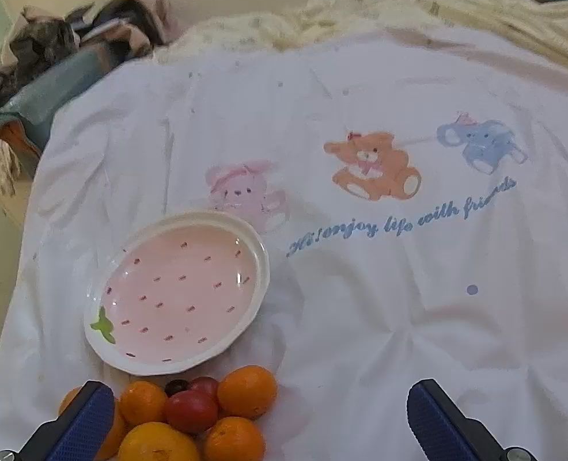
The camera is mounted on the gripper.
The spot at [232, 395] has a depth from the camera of 23 centimetres.
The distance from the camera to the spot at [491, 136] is 41 centimetres.
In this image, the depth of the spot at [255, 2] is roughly 138 centimetres.
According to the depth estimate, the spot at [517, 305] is 25 centimetres from the camera.
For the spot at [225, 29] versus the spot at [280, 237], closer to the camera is the spot at [280, 237].
